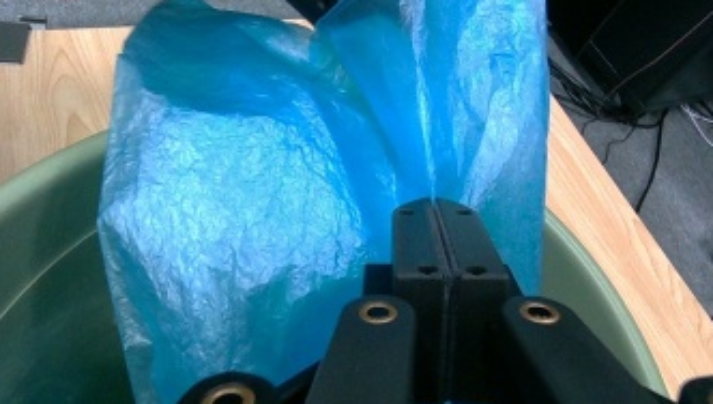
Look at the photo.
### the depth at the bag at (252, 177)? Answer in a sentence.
The distance from the camera to the bag at (252, 177) is 12.7 centimetres.

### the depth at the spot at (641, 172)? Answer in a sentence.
The distance from the camera to the spot at (641, 172) is 145.2 centimetres.

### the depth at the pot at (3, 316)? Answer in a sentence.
The distance from the camera to the pot at (3, 316) is 14.0 centimetres.

